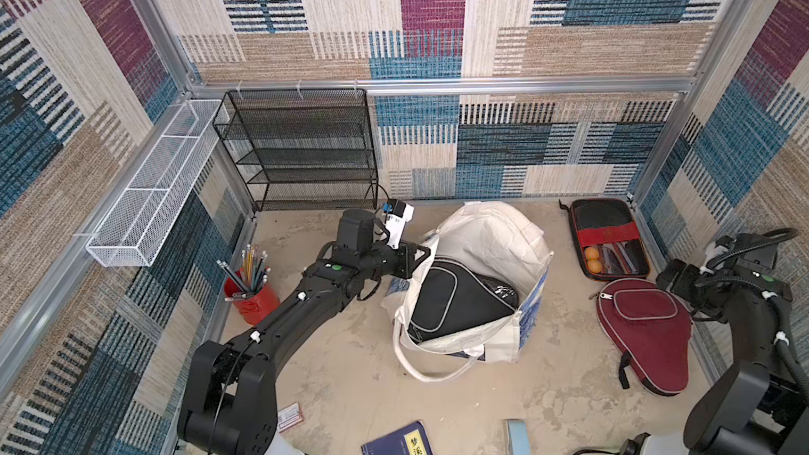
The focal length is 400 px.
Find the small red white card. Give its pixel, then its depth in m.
(295, 416), 0.835 m
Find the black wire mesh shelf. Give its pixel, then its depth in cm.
(288, 150), 111.3 cm
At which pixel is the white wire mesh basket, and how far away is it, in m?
(137, 228), 0.720 m
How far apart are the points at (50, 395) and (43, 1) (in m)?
0.588
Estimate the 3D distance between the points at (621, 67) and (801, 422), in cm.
80.5
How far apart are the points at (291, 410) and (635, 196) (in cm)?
111.7
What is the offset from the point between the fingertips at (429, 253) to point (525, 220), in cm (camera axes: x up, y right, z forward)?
6.8, 20.4, 0.7
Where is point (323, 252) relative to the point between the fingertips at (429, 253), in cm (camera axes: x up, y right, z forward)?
0.6, -18.1, -15.5
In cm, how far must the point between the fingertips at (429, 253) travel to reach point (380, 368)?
29.1
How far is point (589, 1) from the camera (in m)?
0.830
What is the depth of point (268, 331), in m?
0.506
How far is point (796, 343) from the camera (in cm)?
72.9
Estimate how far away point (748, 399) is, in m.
0.432
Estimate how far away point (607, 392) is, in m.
0.869
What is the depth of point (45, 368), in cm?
59.8
